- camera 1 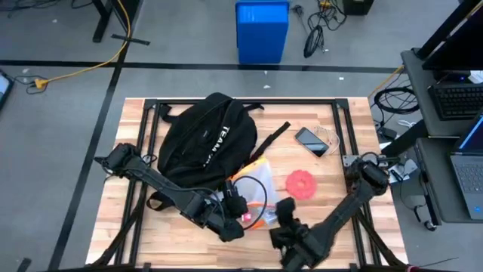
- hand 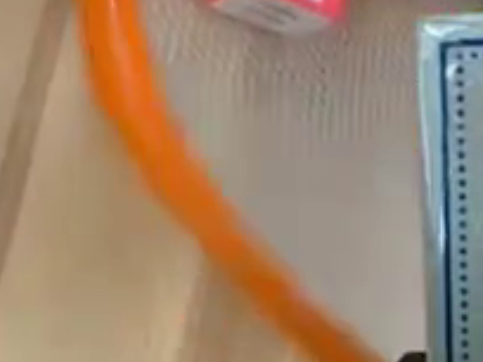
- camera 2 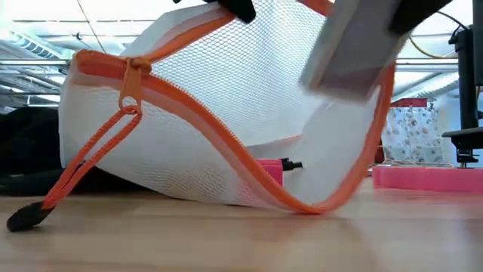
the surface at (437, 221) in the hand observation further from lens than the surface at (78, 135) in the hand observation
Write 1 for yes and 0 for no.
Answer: 0
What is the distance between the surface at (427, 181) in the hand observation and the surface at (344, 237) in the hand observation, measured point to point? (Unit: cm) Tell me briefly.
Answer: I'd say 17.9 cm.
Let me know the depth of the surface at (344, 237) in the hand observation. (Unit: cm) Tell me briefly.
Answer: That's 25.3 cm.
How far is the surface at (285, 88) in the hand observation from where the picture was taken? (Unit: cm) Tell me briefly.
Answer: Maybe 24.4 cm.
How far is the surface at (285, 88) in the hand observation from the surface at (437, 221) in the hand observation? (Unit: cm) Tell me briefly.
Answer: roughly 17.3 cm
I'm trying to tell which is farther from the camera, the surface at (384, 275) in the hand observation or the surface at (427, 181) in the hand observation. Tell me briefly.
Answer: I think the surface at (384, 275) in the hand observation.
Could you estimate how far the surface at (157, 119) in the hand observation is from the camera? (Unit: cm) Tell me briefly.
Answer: Roughly 22.1 cm.
